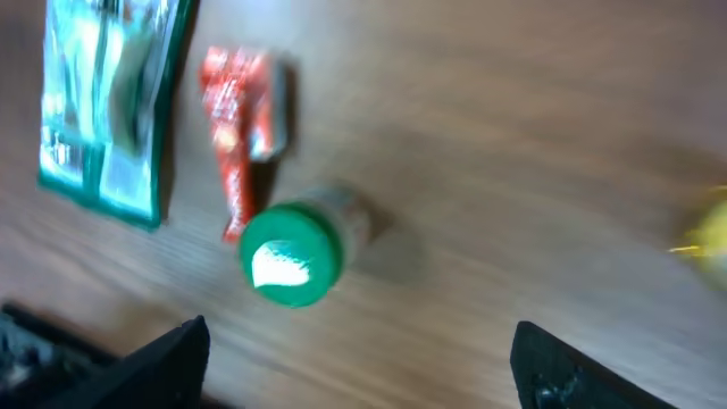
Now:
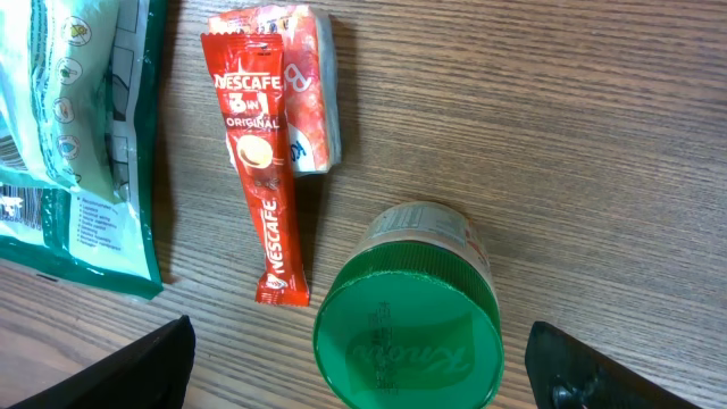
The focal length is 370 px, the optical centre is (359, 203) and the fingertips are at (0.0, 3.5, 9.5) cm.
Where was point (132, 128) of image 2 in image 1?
[151, 113]
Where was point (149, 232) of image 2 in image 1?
[155, 183]
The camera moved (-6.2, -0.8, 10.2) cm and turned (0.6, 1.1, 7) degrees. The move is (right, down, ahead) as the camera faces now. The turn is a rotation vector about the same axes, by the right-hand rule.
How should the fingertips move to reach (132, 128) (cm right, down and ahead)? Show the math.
In image 1: (151, 113)
Lens distortion: small
Without the rotation = (151, 113) rotated by (-0.6, -1.1, -7) degrees = (133, 143)
Disparity in y = 143 - 128 = 15 px
Pixels from centre = 143 - 203 = -60 px
Depth = (focal length * move down - pixels from centre * move ahead) / disparity = (370 * (-0.8) - (-60) * 10.2) / 15 = (-296 - (-612)) / 15 = 316 / 15 = 21.1 cm
Right of the camera ~ -13.1 cm
Down from the camera ~ -4.3 cm
From the fingertips = (right, down, depth) - fingertips = (-13.1, -4.3, 21.1) - (0.0, 3.5, 9.5) = (-13.1, -7.8, 11.6) cm
Between the fingers? no
